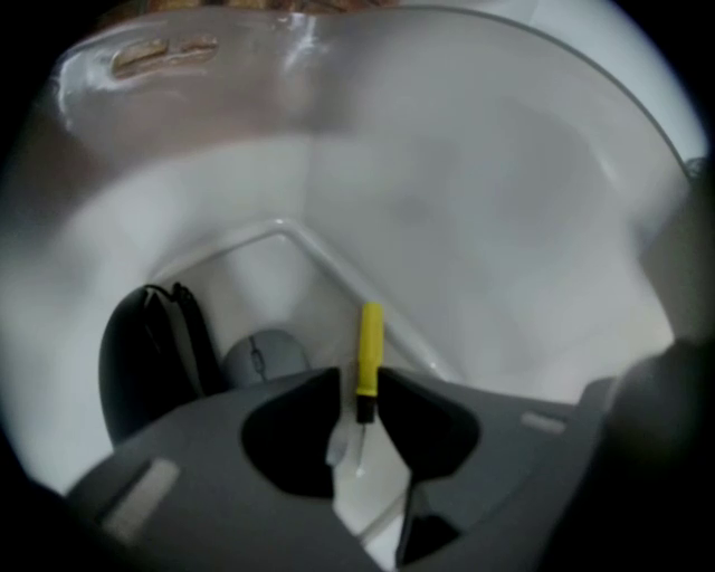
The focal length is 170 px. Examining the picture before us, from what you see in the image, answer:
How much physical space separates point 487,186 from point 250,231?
9.14 inches

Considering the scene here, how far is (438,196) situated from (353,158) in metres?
0.074

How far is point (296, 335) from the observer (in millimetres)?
145

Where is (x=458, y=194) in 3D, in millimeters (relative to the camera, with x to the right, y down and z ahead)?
(58, -53, 81)

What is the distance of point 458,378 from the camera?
14.3 cm

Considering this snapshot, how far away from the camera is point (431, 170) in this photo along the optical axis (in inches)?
3.31

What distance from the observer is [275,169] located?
6.05 inches

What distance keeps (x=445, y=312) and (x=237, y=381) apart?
169mm

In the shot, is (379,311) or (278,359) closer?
(278,359)

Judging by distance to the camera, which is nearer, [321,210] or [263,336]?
[263,336]

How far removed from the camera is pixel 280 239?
0.648 ft

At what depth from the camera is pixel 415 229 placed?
11.2 cm

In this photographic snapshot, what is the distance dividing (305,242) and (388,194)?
124 millimetres

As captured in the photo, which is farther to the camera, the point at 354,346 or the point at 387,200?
the point at 354,346

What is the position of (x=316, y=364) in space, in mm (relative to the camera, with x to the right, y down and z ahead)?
(-37, 68, 138)

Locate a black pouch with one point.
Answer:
[150,358]

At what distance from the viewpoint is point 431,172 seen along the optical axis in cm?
8.5

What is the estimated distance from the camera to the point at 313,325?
0.509ft

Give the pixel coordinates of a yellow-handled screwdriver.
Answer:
(370,345)

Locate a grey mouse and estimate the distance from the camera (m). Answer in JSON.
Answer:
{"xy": [266, 360], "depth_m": 0.104}
